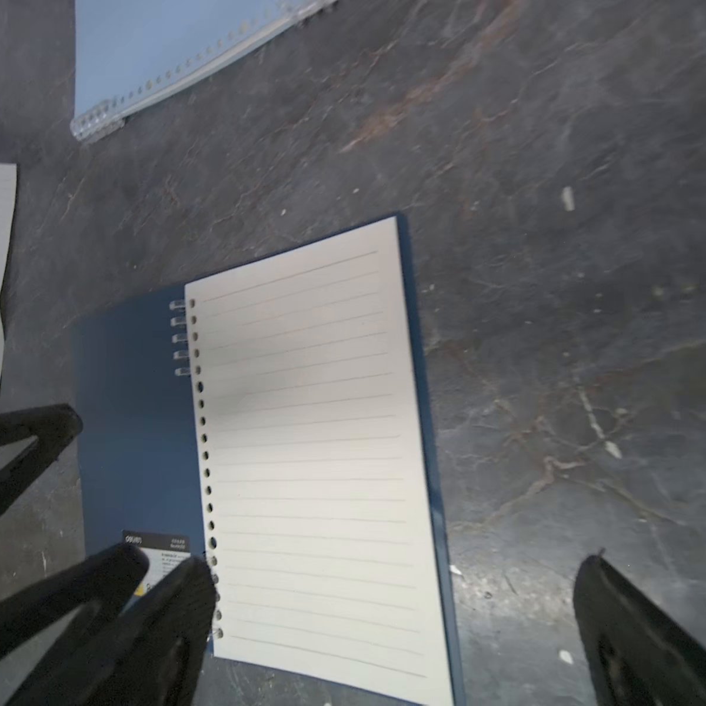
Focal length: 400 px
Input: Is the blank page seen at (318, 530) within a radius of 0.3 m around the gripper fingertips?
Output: yes
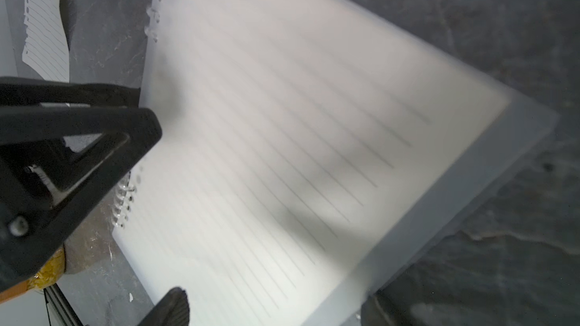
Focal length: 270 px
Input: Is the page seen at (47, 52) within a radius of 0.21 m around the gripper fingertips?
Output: no
